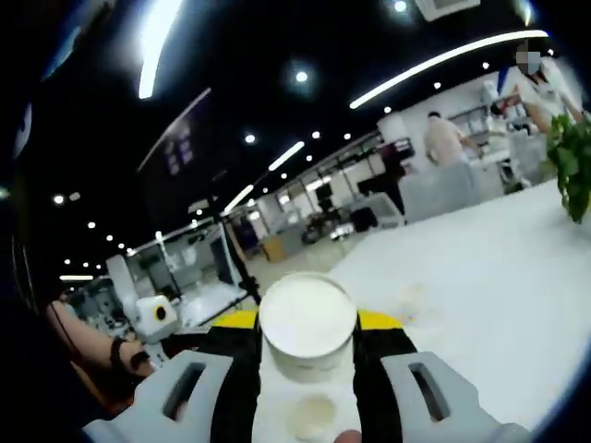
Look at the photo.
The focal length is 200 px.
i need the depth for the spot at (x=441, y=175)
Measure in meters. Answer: 0.863m.
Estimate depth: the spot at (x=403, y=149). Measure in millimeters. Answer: 2615mm.
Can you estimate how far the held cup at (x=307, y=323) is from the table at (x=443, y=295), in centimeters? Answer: 45.2cm.
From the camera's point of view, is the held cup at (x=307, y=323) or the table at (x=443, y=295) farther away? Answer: The table.
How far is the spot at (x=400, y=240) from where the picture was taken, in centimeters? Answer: 88.6cm.
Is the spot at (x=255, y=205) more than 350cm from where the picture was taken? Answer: Yes.
